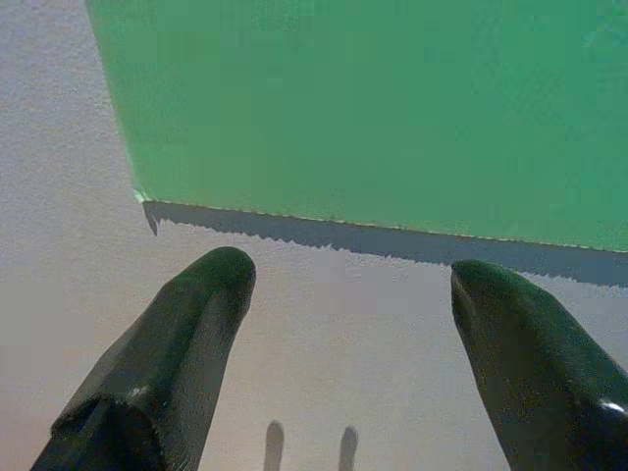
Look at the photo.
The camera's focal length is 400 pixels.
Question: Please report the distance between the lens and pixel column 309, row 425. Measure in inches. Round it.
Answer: 14 in

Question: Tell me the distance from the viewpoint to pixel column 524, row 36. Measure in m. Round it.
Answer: 0.14 m

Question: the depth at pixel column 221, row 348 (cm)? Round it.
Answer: 8 cm

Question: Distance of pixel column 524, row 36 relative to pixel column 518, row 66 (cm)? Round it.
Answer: 1 cm

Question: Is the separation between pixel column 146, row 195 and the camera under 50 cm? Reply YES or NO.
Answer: YES

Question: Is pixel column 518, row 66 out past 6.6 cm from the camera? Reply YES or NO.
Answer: YES

